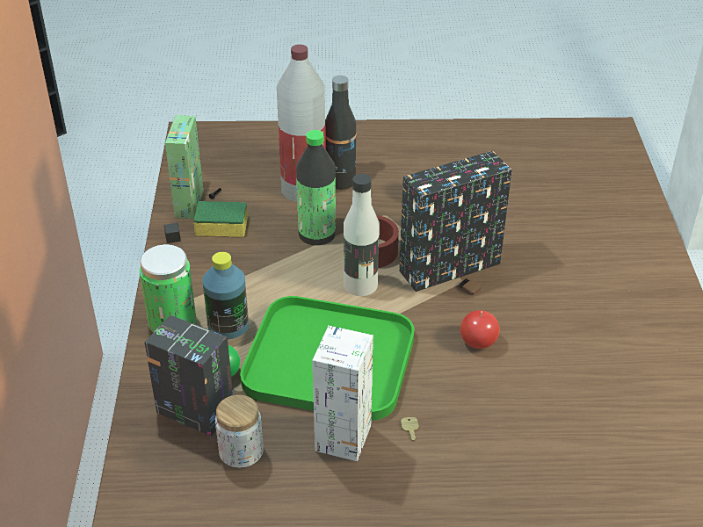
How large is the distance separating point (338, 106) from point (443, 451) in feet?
2.33

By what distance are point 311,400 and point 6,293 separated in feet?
2.12

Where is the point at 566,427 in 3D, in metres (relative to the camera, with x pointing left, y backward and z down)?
(-0.330, -1.642, 0.252)

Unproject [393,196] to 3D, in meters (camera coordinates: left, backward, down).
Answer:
(-0.081, -2.082, -0.131)

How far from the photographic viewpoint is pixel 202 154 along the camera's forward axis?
7.178 ft

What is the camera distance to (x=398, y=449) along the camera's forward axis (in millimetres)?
1608

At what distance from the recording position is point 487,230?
73.15 inches

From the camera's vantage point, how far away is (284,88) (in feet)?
6.30

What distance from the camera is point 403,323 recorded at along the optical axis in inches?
70.95

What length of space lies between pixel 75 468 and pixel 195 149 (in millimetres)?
874

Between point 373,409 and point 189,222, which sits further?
point 189,222

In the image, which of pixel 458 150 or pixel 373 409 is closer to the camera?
pixel 373 409

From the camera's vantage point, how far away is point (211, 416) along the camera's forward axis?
160.2 cm

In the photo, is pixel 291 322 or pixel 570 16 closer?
pixel 291 322

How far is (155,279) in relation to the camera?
5.583ft

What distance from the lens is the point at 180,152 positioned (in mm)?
1927

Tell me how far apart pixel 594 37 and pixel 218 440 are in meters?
2.90

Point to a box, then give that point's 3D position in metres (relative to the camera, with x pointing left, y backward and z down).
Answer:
(453, 220), at (-0.173, -1.803, -0.073)
